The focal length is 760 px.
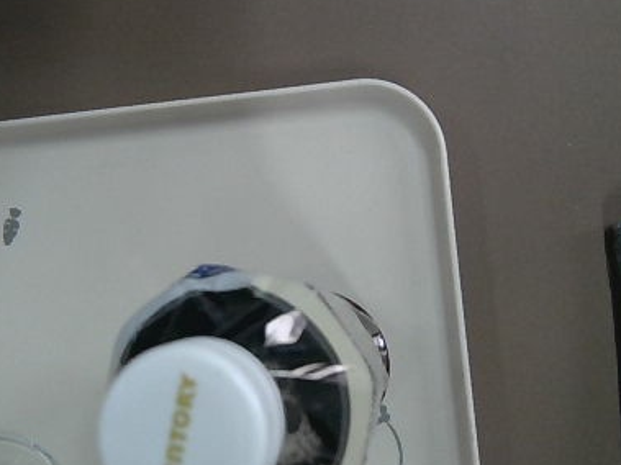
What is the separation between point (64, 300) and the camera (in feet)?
1.10

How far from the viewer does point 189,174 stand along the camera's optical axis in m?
0.34

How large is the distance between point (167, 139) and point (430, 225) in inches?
4.79

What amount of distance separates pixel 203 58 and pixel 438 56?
10.3 cm

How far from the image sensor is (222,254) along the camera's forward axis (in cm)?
33.5

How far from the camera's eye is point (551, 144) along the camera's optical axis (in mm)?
336

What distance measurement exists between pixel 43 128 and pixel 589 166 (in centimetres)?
24.0

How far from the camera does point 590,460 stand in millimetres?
332

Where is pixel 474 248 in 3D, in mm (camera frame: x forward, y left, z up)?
(335, -72, -7)

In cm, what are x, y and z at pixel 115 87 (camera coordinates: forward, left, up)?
(33.7, 8.7, 6.5)

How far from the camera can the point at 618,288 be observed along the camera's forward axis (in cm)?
33.4

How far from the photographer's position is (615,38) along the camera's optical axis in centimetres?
33.6

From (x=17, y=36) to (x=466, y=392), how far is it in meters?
0.25

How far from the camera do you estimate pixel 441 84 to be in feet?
1.10

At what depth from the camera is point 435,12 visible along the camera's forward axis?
337mm

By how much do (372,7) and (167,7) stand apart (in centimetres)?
9.1

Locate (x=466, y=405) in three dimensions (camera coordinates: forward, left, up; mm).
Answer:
(327, -67, -75)

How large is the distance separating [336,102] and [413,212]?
59 mm
